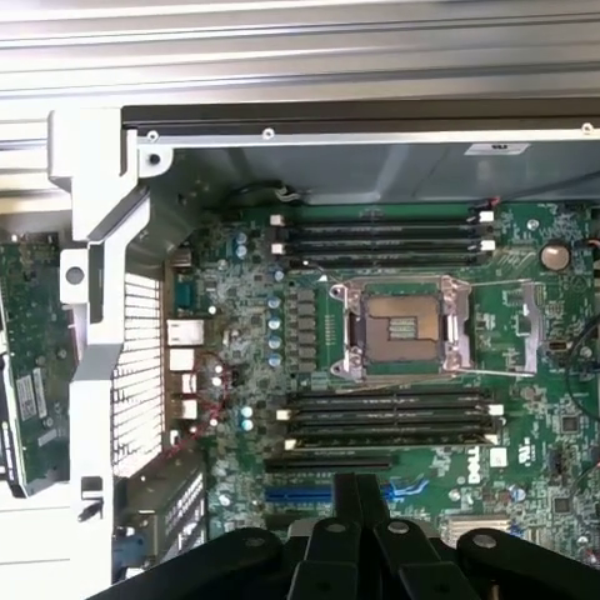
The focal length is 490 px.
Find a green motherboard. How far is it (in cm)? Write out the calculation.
Location: (385, 340)
Opposite edges: (193, 384), (562, 381)
Apparent size = √((562 - 193)² + (384 - 381)²) = 369 px
Real size ≈ 26.6 cm
Distance = focal length × real size / apparent size = 490 × 26.6 / 369 = 35.3 cm
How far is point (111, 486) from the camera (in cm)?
20.5
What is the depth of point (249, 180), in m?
0.30
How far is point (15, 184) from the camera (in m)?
0.38
